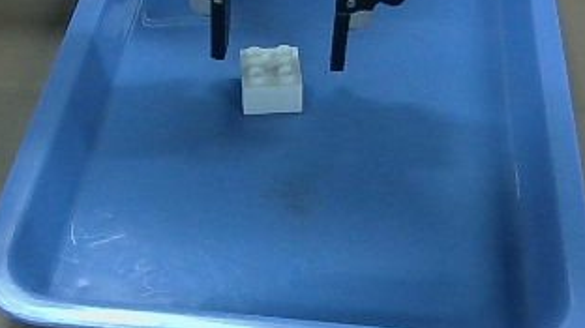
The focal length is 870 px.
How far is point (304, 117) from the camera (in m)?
0.467
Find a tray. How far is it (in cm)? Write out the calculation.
Location: (398, 222)
Edge pixels: (43, 94), (577, 144)
Span in pixels = sqrt((577 - 43)^2 + (144 - 94)^2) = 536 px
Physical span: about 26.3 cm
Distance from the camera = focal length * physical span / span in pixels = 870 * 26.3 / 536 = 42.7 cm
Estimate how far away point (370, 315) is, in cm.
38.6
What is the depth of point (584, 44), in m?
0.513
